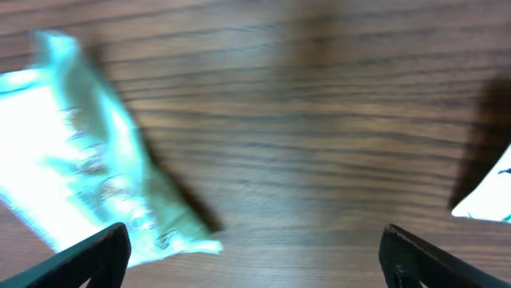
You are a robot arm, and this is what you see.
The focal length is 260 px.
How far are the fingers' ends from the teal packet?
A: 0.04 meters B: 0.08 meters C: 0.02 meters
B: 0.08 meters
